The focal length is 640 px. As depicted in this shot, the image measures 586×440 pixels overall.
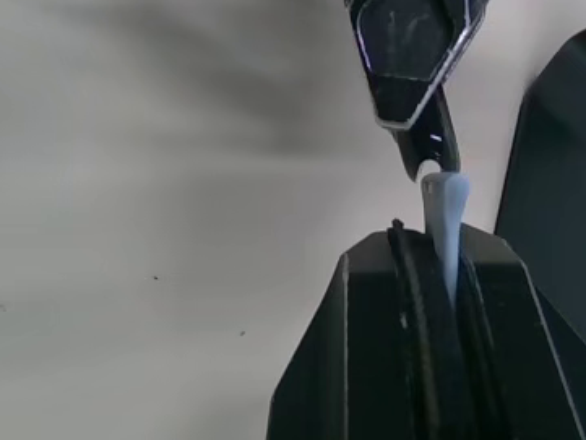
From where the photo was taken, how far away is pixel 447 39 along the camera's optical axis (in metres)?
0.088

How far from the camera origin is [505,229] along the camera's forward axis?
196 millimetres

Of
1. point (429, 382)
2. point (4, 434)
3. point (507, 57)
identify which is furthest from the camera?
point (507, 57)

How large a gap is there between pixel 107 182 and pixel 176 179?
0.014m

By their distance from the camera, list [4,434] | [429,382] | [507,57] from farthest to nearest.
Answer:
[507,57] > [4,434] > [429,382]

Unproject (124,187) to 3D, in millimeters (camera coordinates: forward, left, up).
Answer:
(132, 33, 7)

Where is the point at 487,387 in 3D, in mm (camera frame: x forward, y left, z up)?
(62, -19, -16)

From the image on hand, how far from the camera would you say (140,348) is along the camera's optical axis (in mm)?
127

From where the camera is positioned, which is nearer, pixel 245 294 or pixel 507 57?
pixel 245 294

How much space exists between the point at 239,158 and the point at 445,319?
88 mm

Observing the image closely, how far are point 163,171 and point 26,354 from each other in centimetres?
4.4

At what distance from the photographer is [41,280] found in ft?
0.394

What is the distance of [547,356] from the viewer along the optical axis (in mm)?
64

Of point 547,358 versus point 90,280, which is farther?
point 90,280

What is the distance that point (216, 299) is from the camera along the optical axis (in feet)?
0.451

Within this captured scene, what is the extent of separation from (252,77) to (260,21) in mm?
16

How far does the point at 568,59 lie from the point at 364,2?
0.157 metres

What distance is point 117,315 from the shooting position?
0.126m

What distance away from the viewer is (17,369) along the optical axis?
116 millimetres

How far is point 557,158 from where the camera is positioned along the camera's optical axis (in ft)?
0.718

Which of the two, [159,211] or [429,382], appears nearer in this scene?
[429,382]

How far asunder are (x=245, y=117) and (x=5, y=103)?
0.168 ft

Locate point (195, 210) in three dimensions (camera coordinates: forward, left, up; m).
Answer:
(0.139, 0.020, 0.002)
